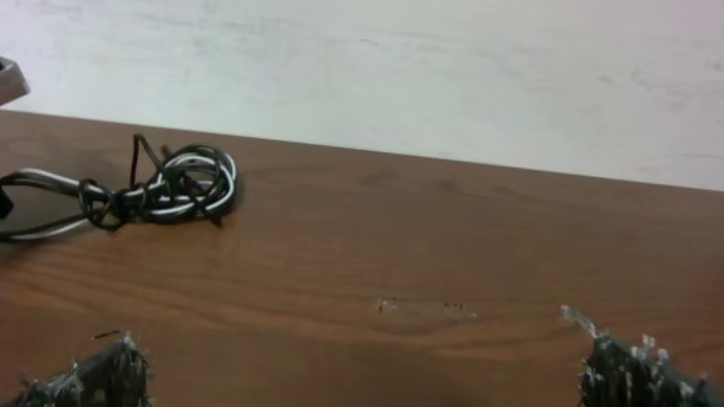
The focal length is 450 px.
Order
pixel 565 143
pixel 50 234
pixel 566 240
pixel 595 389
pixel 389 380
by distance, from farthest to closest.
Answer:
1. pixel 565 143
2. pixel 566 240
3. pixel 50 234
4. pixel 389 380
5. pixel 595 389

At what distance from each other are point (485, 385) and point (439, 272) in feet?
0.397

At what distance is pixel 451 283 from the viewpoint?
390 millimetres

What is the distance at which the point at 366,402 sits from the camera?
0.276m

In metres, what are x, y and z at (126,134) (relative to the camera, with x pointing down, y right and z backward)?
(-0.089, -0.308, -0.580)

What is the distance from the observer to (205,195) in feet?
1.433

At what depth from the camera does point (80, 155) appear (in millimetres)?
517

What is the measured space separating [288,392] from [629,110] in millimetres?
547

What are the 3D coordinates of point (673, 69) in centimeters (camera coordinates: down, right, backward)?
(-16.2, 37.9, -55.7)

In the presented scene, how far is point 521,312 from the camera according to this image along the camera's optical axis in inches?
14.39

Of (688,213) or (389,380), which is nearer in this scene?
(389,380)

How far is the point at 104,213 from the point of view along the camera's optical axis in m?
0.403

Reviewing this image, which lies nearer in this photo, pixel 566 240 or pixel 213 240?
pixel 213 240

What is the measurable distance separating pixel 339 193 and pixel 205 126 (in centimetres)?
23.6

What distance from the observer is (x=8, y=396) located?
25.1 centimetres

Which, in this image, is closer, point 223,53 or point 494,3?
point 494,3

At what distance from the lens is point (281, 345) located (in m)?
0.308

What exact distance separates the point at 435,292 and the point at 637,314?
17.2 cm

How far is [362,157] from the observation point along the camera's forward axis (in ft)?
1.970

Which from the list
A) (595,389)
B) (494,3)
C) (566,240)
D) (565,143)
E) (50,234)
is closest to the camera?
(595,389)

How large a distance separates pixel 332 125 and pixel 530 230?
0.285 metres

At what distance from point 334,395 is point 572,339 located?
19.2 centimetres

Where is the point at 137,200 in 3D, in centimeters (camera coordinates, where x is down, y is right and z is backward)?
(-0.3, -20.8, -41.1)
